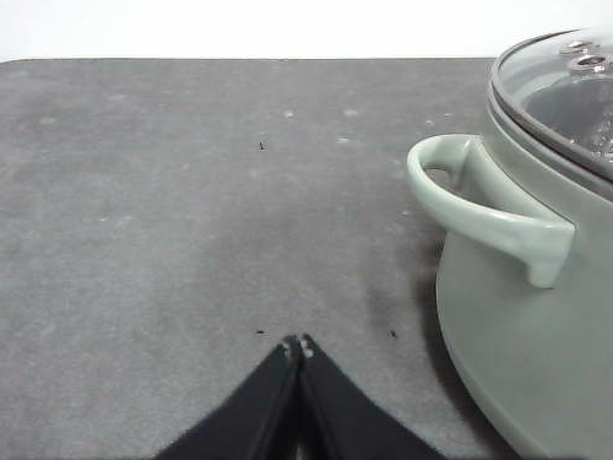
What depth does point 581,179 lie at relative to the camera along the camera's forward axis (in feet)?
0.602

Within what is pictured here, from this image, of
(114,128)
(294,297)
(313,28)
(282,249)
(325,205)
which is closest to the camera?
(294,297)

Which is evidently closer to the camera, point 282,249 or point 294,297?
point 294,297

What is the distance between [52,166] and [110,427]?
0.946ft

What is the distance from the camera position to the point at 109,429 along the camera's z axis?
251 millimetres

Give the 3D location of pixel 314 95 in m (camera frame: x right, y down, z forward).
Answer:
(0.009, -0.152, 0.628)

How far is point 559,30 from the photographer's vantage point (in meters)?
0.760

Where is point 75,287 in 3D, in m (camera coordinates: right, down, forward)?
(-0.139, 0.035, 0.334)

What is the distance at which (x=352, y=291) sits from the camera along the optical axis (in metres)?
0.338

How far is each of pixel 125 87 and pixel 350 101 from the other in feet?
0.844

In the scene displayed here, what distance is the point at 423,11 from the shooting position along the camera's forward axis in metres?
0.736

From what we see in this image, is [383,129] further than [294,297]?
Yes

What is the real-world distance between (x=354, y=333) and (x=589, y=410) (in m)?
0.133

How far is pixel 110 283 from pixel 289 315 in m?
0.113

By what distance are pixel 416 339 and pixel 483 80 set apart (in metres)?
0.466

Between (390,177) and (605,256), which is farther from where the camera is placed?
(390,177)

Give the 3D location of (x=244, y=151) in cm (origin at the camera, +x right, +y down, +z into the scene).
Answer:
(-5.6, -7.1, 50.0)

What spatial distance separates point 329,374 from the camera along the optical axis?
10.7cm

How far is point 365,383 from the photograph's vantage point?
0.914 feet

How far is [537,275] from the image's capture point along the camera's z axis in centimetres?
20.0

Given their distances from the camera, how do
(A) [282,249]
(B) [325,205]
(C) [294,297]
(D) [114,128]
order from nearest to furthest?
(C) [294,297], (A) [282,249], (B) [325,205], (D) [114,128]

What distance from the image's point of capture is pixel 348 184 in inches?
17.76
